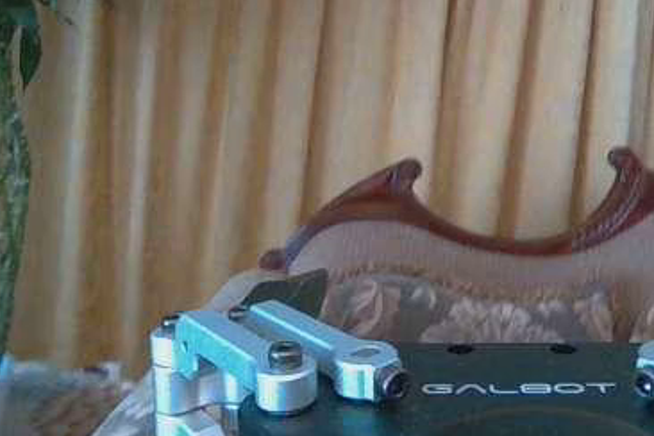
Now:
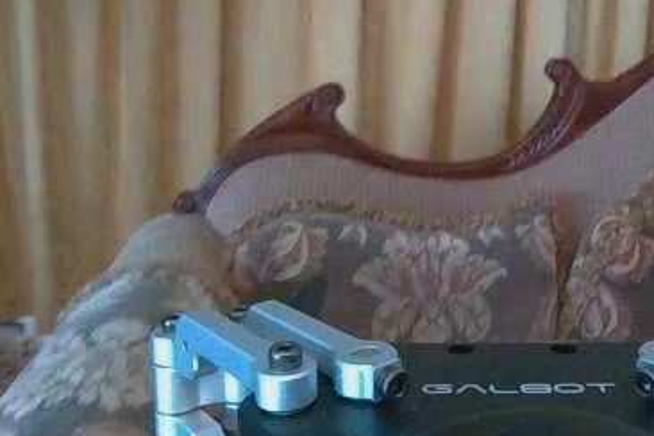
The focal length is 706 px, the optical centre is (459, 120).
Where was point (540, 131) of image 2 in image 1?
[602, 215]
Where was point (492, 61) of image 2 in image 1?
[558, 149]
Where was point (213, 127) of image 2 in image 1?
[298, 196]
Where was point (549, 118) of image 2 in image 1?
[610, 203]
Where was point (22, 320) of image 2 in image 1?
[106, 366]
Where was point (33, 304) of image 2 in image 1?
[121, 350]
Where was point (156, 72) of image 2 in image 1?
[251, 143]
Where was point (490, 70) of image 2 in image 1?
[556, 158]
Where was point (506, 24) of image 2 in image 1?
[573, 115]
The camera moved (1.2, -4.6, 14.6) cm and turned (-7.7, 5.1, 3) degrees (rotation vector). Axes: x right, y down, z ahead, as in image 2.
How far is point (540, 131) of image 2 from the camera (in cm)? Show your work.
Same point in image 1: (602, 215)
Lens distortion: small
With the camera's turn undone = (602, 215) rotated by (7.7, -5.1, -3) degrees = (539, 113)
Parallax in y = 113 - 131 = -18 px
Pixels from centre = 113 - 120 = -7 px
Depth = (focal length * move down - pixels from centre * move ahead) / parallax = (706 * (-4.6) - (-7) * 14.6) / (-18) = (-3247.6 - (-102.2)) / (-18) = -3145.4 / (-18) = 174.7 cm
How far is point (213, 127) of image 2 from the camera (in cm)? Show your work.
Same point in image 1: (298, 196)
Lens distortion: small
With the camera's turn undone = (298, 196) rotated by (7.7, -5.1, -3) degrees = (233, 112)
Parallax in x = 233 - 213 = 20 px
Pixels from centre = 233 - 459 = -226 px
Depth = (focal length * move right - pixels from centre * move ahead) / parallax = (706 * 1.2 - (-226) * 14.6) / 20 = (847.2 - (-3299.6)) / 20 = 4146.8 / 20 = 207.3 cm
